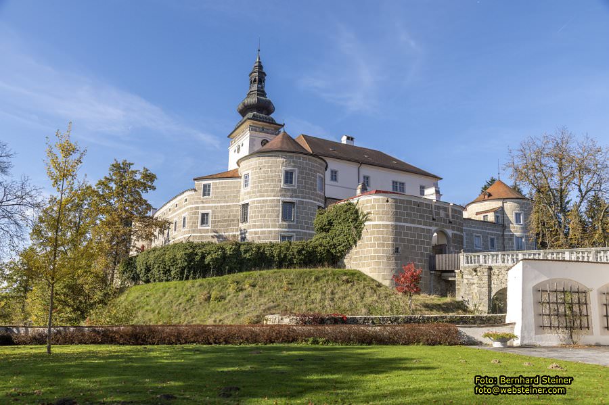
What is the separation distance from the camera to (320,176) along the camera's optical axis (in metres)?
42.5

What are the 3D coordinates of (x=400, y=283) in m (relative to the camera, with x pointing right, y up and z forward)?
(5.68, -4.78, 29.91)

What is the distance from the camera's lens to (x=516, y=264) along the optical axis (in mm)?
21516

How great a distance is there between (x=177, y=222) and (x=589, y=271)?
123ft

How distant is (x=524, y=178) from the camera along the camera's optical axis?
39781 mm

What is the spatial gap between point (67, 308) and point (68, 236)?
28.4ft

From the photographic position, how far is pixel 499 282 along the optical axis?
1160 inches

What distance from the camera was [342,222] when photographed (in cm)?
3647

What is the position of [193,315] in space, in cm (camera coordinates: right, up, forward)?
(-650, -660, 2967)

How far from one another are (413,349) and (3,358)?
12.9m

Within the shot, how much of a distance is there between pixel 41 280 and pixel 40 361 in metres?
9.18

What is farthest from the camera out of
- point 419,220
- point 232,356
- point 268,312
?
point 419,220

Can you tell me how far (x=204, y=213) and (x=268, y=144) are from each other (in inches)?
348

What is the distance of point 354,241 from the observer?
116 ft

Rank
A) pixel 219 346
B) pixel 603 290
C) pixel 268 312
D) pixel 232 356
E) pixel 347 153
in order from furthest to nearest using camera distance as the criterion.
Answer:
1. pixel 347 153
2. pixel 268 312
3. pixel 603 290
4. pixel 219 346
5. pixel 232 356

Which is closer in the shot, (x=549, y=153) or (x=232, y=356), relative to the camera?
(x=232, y=356)

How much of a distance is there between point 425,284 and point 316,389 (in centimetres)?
2471

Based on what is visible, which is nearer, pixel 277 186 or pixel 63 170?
pixel 63 170

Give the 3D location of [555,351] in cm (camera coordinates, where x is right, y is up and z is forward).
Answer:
(872, -520, 1767)

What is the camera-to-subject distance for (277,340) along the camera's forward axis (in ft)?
61.8

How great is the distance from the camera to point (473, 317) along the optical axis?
2302cm

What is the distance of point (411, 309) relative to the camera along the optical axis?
29.4 meters

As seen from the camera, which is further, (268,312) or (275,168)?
(275,168)
